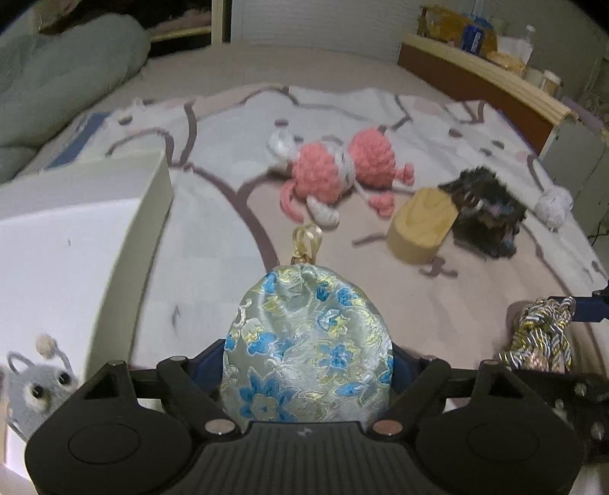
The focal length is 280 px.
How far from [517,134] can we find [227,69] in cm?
64.5

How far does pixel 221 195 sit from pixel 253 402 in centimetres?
18.8

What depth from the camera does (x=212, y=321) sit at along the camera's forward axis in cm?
17.4

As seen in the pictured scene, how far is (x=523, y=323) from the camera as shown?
6.05 inches

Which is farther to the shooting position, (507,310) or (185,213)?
(185,213)

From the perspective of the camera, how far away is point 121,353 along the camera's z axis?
0.441 ft

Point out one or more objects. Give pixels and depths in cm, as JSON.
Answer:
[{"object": "brocade pouch", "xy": [308, 343], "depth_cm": 12.1}, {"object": "pink doll", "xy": [335, 171], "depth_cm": 22.0}, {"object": "white box", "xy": [126, 243], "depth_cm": 14.4}]

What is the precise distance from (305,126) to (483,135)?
0.305 metres

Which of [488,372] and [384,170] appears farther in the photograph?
[384,170]

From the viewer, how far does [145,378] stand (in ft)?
0.284

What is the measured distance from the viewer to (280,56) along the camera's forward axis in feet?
2.135

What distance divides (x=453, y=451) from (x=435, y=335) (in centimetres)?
14.0

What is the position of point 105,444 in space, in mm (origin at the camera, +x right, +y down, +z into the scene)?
(-45, 37, 44)

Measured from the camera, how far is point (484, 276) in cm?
21.2

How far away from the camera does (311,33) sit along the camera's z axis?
2.437 ft

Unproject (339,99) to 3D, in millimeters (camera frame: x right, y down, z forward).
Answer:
(58, -298, 405)

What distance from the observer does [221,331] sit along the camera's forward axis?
0.170 meters

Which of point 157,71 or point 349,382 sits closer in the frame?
point 349,382
